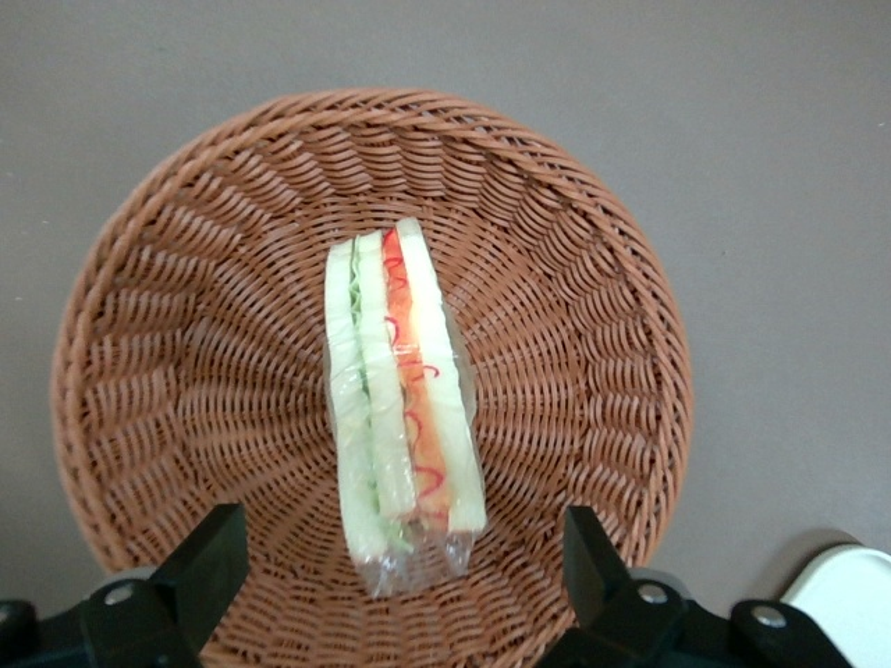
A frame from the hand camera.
Should a centred tool travel towards or away from the left side of the frame to grab the wicker basket at (152,350)? towards
To move the wicker basket at (152,350) closer to the middle of the picture, which way would it have to go, left or right? right
